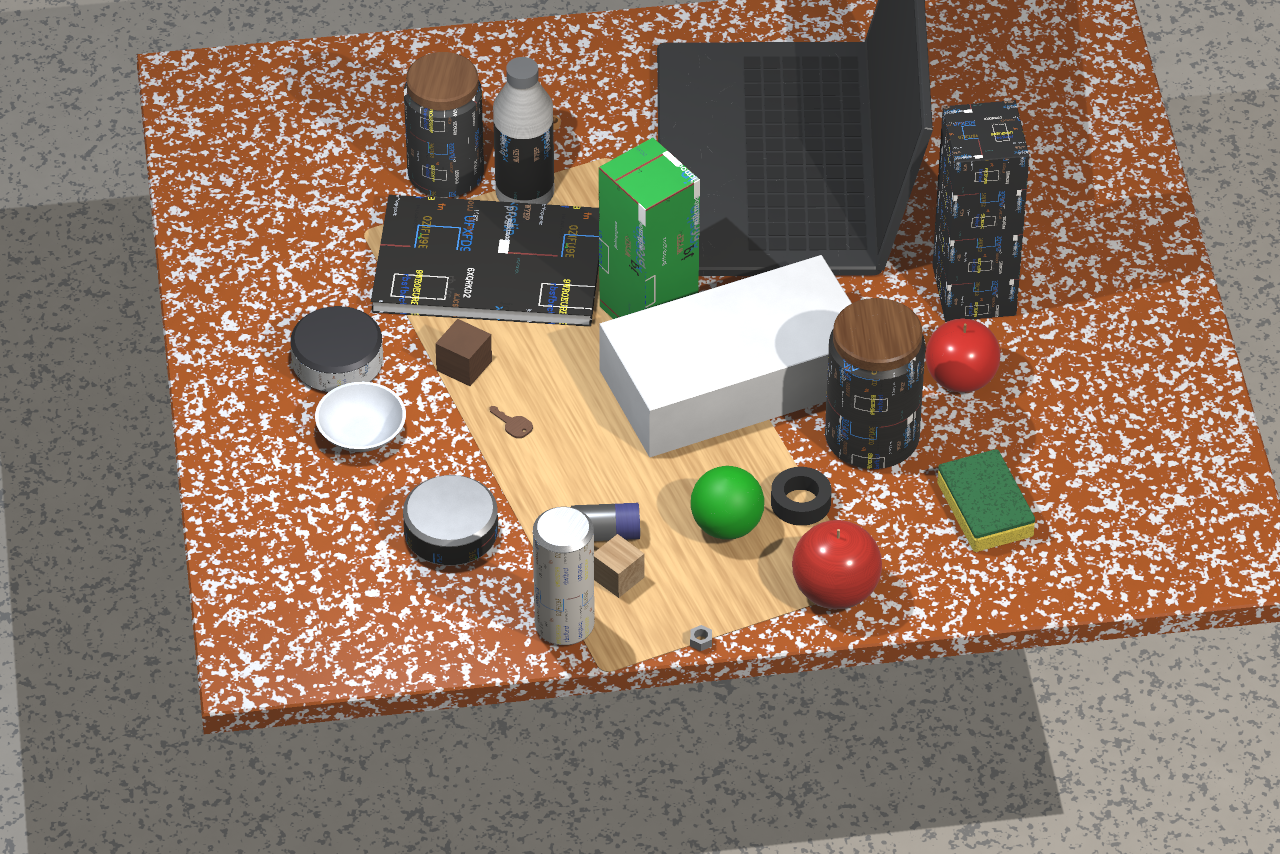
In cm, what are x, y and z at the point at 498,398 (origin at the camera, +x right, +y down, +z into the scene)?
(-13.1, -2.6, 470.0)

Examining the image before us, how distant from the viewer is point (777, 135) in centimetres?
491.3

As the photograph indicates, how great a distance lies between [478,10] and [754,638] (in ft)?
5.88

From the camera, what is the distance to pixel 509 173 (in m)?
4.83

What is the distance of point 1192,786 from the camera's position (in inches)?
210.42

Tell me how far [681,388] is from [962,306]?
0.31 metres

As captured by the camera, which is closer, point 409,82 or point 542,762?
point 409,82

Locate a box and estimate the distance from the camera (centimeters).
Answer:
(980, 210), 466.0 centimeters

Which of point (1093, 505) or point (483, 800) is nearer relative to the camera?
point (1093, 505)

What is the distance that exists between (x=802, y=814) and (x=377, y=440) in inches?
34.24

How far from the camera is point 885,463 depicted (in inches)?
182.37

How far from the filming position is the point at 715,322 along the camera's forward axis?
4.67 meters

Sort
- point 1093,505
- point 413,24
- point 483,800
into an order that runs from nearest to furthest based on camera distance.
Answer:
1. point 1093,505
2. point 483,800
3. point 413,24

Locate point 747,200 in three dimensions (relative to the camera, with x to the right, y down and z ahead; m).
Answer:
(0.103, -0.216, 4.856)

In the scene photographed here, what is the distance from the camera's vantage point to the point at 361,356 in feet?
15.38

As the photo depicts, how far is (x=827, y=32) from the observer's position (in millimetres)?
5030

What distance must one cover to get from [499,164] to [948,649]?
68.0 cm

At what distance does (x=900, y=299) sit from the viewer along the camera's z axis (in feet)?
15.71
